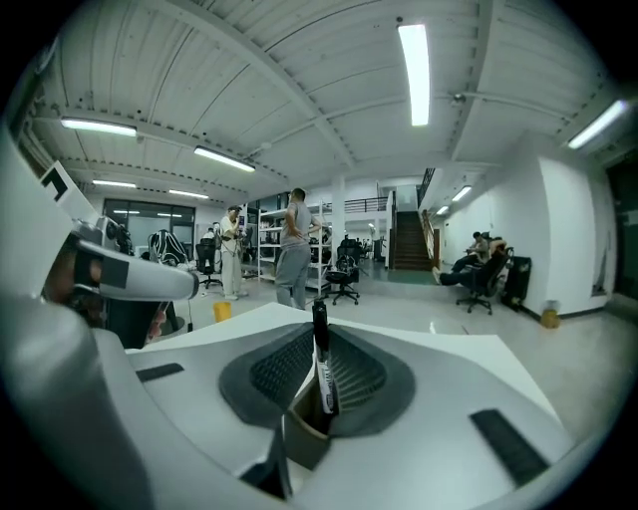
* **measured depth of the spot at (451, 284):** 218.7 cm
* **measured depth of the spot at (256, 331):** 40.5 cm
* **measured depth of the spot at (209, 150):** 184.7 cm
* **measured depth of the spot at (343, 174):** 318.0 cm
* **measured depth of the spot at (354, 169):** 303.4 cm
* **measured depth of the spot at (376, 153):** 261.1 cm
